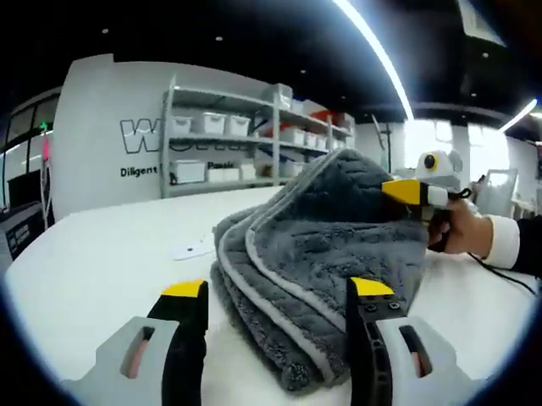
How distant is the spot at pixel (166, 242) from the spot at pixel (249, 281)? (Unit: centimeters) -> approx. 22.9cm
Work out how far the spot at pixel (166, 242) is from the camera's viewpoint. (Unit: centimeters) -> approx. 27.1cm
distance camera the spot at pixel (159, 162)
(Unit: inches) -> approx. 80.5in
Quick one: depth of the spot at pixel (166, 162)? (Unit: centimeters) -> approx. 158.0cm
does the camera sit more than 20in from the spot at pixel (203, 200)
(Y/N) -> Y
